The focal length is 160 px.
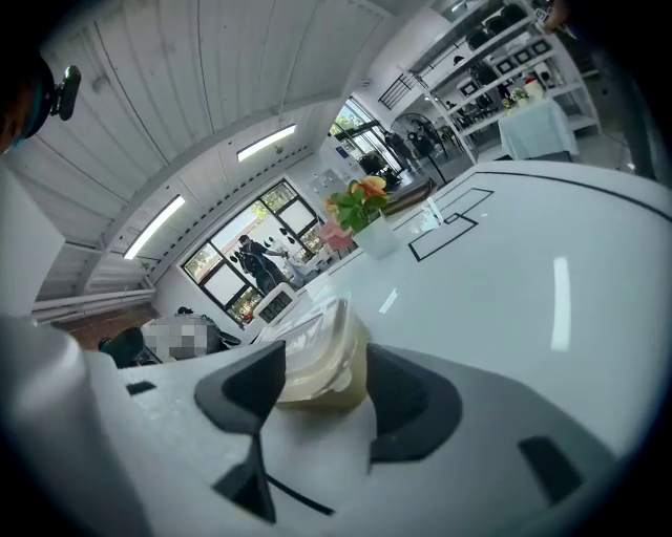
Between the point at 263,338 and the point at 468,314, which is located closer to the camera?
the point at 468,314

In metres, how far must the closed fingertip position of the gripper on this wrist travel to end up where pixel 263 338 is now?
0.412

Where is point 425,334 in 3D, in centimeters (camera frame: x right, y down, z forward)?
(7.9, 5.5, 11.4)

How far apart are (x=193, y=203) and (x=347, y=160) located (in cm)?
385.0

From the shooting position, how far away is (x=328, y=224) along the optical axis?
3298mm

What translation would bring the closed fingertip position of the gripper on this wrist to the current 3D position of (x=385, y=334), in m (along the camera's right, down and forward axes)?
(0.063, 0.013, 0.040)

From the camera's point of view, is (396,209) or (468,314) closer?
(468,314)

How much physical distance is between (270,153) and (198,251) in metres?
2.682

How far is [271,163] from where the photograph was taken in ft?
10.647

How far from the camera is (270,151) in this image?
110.26 inches

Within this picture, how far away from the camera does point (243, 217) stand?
10.697ft

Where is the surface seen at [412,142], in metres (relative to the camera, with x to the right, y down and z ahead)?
(1.449, -2.224, 2.183)

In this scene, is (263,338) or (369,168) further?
(369,168)

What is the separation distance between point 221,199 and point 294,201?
5.546 ft

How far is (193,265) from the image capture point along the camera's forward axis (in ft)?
9.685

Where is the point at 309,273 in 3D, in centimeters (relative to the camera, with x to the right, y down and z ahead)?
(-43.9, 11.7, 330.5)

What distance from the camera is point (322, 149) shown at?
12.240 feet

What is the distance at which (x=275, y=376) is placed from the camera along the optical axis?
0.078 m

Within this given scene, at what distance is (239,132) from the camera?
1630 mm

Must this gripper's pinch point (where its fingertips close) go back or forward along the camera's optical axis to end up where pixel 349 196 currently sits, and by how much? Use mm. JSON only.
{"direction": "forward", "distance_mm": 122}

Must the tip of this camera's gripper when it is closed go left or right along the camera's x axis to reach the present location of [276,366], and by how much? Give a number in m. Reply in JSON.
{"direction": "left", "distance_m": 0.024}

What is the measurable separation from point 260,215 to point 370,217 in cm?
373.8

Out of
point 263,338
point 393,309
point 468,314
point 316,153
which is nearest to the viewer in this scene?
point 468,314

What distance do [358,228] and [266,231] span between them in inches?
141.48

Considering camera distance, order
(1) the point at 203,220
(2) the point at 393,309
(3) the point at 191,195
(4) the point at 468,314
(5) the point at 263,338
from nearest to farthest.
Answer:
1. (4) the point at 468,314
2. (2) the point at 393,309
3. (5) the point at 263,338
4. (3) the point at 191,195
5. (1) the point at 203,220

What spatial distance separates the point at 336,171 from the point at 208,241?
3599mm

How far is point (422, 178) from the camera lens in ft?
8.354
